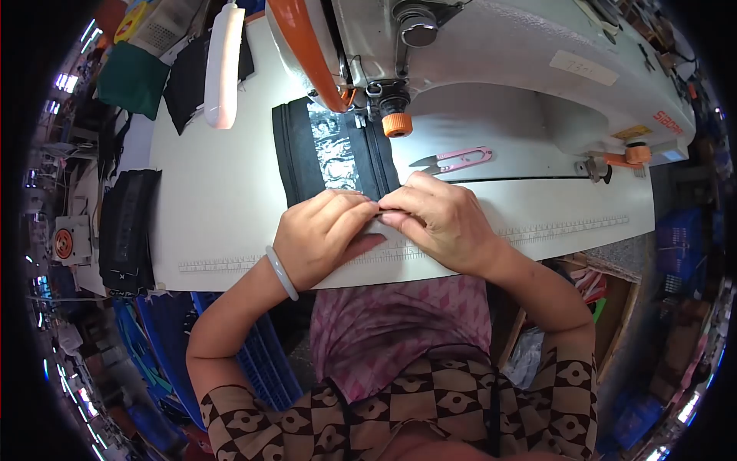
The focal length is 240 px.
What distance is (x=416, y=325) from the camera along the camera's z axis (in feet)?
1.302

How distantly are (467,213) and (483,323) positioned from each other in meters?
0.385

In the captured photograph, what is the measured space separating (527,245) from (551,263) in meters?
0.478

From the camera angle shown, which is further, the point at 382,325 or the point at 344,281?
the point at 382,325

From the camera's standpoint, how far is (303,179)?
0.892 feet

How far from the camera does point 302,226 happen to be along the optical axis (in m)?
0.207

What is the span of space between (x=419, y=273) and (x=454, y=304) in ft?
0.717

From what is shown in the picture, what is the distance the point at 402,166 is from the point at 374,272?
0.131 m

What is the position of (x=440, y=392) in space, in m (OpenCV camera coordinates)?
(0.070, 0.187, 0.225)

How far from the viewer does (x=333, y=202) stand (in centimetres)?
21.4

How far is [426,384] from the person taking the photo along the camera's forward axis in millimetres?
242

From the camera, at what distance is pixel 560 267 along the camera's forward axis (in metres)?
0.561

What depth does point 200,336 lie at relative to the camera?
220mm

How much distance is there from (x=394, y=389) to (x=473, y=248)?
192 mm

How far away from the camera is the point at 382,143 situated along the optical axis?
27.1 cm

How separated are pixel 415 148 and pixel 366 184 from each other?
0.075 meters

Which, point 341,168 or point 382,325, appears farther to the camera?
point 382,325

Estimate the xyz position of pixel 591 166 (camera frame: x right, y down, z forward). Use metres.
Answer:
(0.339, -0.106, 0.254)

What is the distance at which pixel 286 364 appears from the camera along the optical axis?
2.334 ft

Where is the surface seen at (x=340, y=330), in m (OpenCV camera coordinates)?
(-0.079, 0.189, 0.428)
